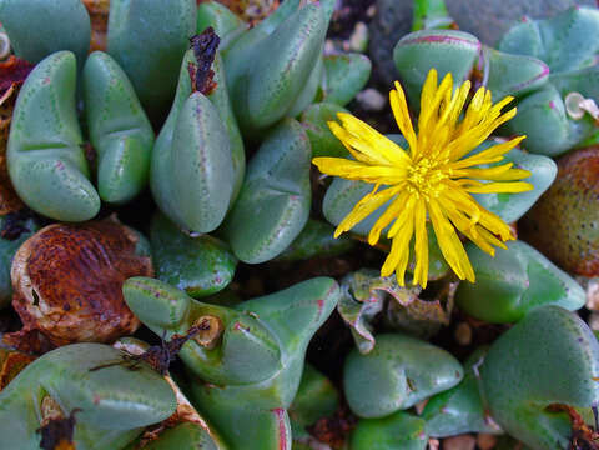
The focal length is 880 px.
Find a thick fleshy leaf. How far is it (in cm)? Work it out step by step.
Location: (194, 160)
Endpoints: (191, 50), (195, 231)
Size in pixels = √((195 − 191)² + (231 − 50)²) = 181 px
Actual size ≈ 1.9 cm
Distance from the camera = focal length × actual size ÷ size in pixels = 880 × 1.9 ÷ 181 = 9.2 cm
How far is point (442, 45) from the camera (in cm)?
10.8
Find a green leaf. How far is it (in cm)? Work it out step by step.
Location: (50, 144)
Endpoints: (43, 60), (58, 219)
Size in pixels = √((58 − 43)² + (219 − 60)²) = 160 px
Actual size ≈ 1.8 cm
Distance from the camera = focal length × actual size ÷ size in pixels = 880 × 1.8 ÷ 160 = 9.9 cm
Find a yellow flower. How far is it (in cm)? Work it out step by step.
Location: (429, 176)
Endpoints: (399, 281), (462, 84)
Size in pixels = √((462 − 399)² + (281 − 84)²) = 207 px
Actual size ≈ 2.4 cm
Distance from the camera = focal length × actual size ÷ size in pixels = 880 × 2.4 ÷ 207 = 10.2 cm
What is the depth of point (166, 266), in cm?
10.7
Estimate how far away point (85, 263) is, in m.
0.099
